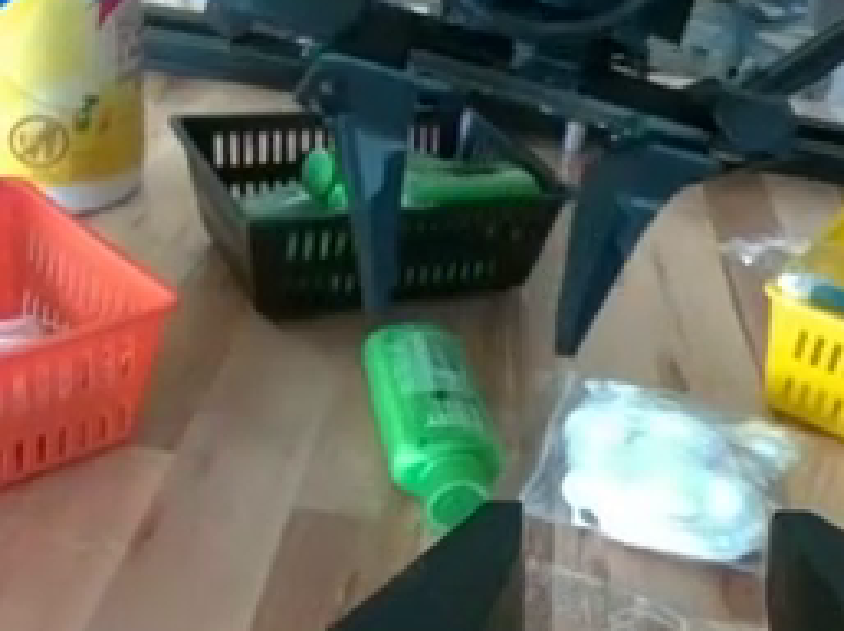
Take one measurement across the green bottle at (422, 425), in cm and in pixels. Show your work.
True size ≈ 3.7 cm
Edges: (381, 439), (484, 405)
Size in pixels = √((484 - 381)² + (439 - 405)²) = 108 px
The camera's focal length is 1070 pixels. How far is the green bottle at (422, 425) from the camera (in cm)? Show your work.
Depth = focal length × true size / size in pixels = 1070 × 3.7 / 108 = 36.7 cm
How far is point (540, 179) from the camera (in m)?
0.493
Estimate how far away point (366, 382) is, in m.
0.422
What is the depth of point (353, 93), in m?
0.312
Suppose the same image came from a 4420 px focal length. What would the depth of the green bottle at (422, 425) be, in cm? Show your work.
Depth = focal length × true size / size in pixels = 4420 × 3.7 / 108 = 151.4 cm
